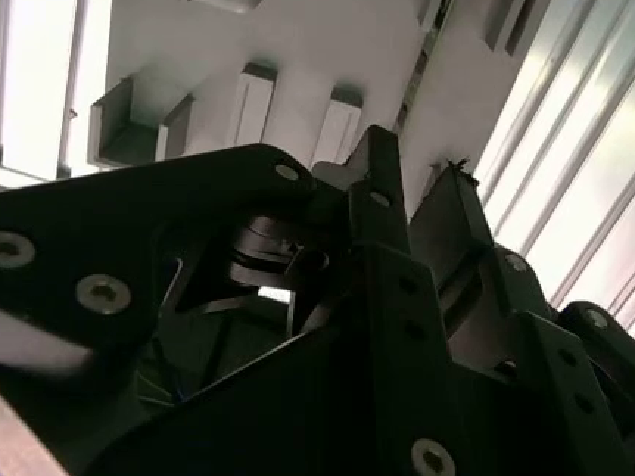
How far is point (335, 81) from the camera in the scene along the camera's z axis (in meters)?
0.303

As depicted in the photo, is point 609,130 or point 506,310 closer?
point 506,310

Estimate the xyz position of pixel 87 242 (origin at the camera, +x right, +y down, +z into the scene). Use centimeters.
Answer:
(-3.0, 0.0, 7.8)

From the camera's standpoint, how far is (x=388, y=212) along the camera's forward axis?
11.5cm

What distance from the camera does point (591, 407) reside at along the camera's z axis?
0.080 meters

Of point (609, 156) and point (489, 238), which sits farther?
point (609, 156)

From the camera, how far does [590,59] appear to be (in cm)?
29.1

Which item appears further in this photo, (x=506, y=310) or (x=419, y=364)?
(x=506, y=310)

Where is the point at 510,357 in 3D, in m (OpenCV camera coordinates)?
(0.032, 0.020, 0.094)

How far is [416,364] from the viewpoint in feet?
0.250

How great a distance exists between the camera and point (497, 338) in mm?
101

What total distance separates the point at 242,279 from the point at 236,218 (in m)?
0.013

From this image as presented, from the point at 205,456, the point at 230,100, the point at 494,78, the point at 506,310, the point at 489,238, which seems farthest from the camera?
the point at 230,100

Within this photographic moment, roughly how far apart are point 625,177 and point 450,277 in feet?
0.827

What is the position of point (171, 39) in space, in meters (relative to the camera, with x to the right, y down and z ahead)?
(-0.074, -0.102, 0.301)

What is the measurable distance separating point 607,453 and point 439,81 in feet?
0.821

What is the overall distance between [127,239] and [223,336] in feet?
4.493

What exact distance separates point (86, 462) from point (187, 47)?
269 mm

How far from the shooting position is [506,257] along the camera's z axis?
0.401 ft

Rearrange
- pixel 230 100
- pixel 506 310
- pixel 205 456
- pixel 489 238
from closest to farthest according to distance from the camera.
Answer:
pixel 205 456 → pixel 506 310 → pixel 489 238 → pixel 230 100

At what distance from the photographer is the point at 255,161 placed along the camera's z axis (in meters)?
0.111

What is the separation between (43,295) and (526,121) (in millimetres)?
293

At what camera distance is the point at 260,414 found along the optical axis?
2.76 inches
